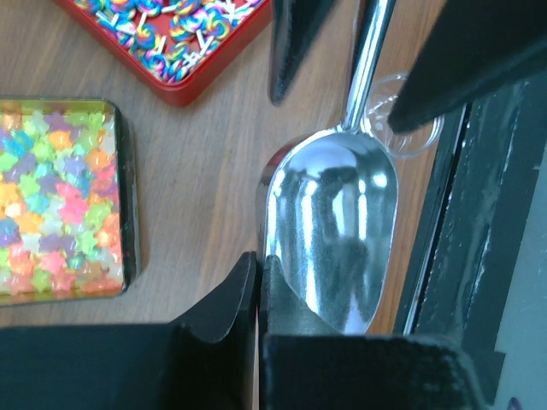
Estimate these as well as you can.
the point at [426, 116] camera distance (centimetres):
13
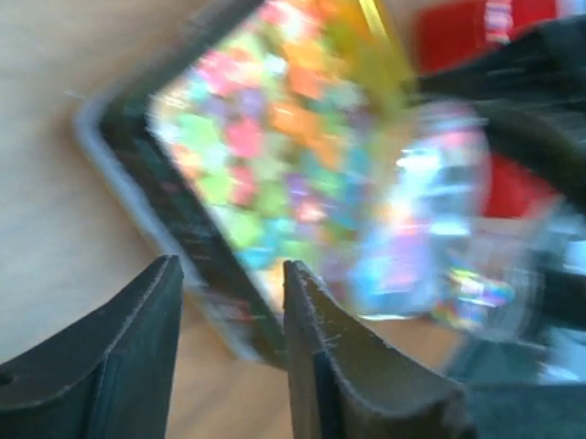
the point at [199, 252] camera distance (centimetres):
24
